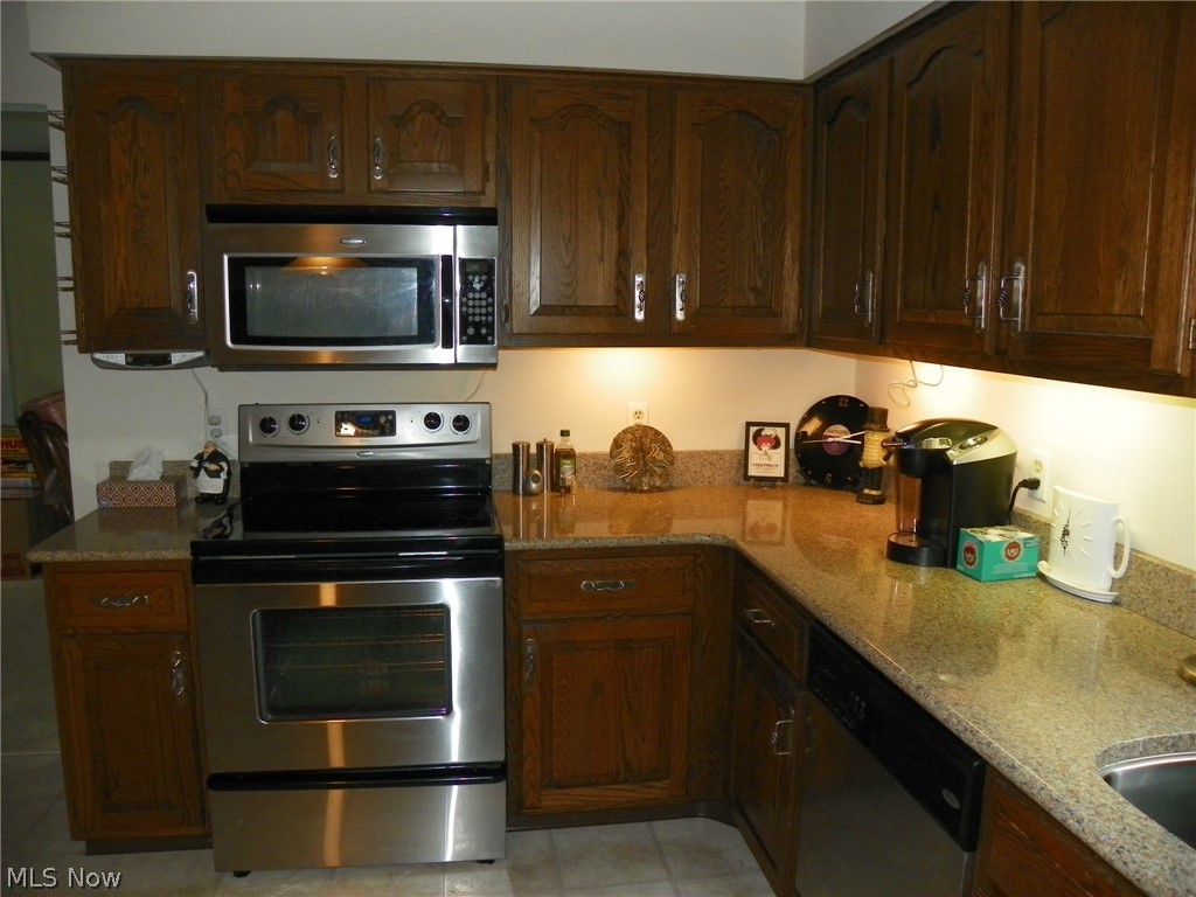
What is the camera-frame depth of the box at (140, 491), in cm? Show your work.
Edges: (96, 493), (185, 492)
True size across the line of sight: about 27.3 cm
Size in the image = sqrt((185 - 96)^2 + (493 - 492)^2) = 89 px
Focal length: about 900 px
Distance = focal length * true size / size in the image = 900 * 27.3 / 89 = 276.1 cm
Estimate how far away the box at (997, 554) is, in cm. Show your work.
Edges: (957, 556), (1039, 552)
True size across the line of sight: about 19.2 cm
Size in the image = sqrt((1039 - 957)^2 + (556 - 552)^2) = 82 px
Distance = focal length * true size / size in the image = 900 * 19.2 / 82 = 210.7 cm
